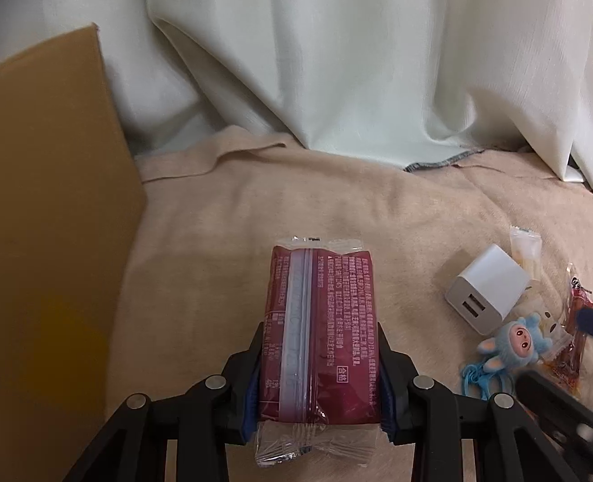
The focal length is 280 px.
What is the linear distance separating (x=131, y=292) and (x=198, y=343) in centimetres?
6.6

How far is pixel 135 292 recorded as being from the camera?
0.527ft

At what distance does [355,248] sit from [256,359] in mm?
58

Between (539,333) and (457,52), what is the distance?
250 millimetres

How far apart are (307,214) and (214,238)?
0.223 ft

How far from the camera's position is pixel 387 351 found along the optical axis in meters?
0.09

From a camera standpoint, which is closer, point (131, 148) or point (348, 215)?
point (348, 215)

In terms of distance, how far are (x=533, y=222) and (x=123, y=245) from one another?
34.6 cm

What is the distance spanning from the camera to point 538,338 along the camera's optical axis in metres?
0.10

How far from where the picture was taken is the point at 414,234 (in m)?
0.18

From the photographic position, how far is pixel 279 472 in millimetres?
94

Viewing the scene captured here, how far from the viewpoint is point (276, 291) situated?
10.1 cm

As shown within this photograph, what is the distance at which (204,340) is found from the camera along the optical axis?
0.14m

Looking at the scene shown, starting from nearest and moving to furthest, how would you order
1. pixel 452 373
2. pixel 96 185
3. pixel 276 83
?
pixel 452 373 → pixel 96 185 → pixel 276 83

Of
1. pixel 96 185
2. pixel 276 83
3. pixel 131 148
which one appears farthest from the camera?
pixel 131 148

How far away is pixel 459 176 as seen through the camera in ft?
0.76

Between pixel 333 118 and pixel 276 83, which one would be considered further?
pixel 333 118

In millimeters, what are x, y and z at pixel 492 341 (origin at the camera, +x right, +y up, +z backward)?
(108, -55, -118)

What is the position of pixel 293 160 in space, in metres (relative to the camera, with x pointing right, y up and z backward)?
(-0.004, 0.070, -0.235)

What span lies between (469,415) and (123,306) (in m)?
0.19

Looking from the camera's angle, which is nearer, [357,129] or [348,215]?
[348,215]

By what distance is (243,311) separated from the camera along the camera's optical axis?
0.15 m

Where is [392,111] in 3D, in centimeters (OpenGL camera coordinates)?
(9.5, 13.3, -24.8)
